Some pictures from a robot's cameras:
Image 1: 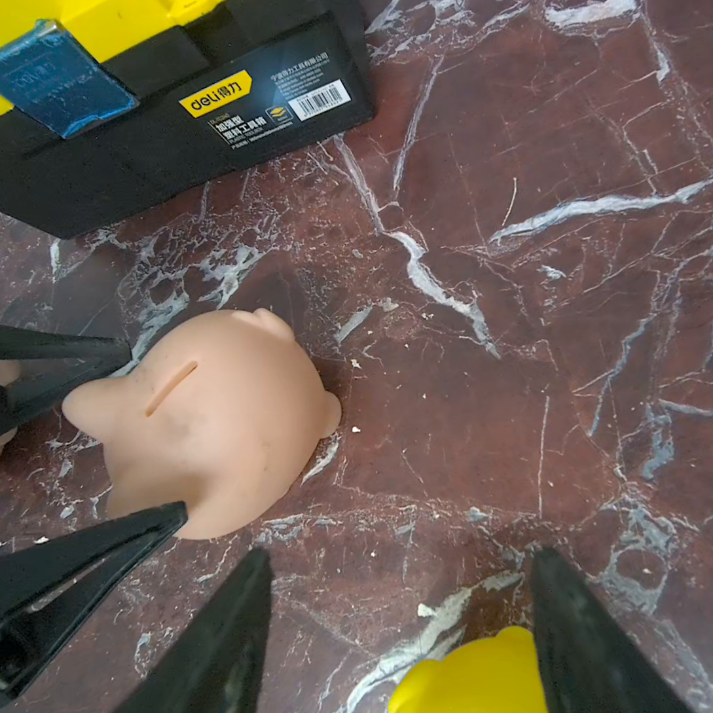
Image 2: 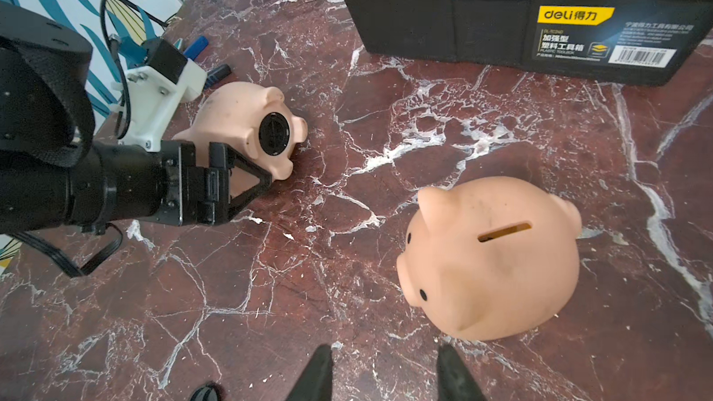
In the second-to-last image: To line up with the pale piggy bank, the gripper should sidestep left.
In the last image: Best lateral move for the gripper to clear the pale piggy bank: left.
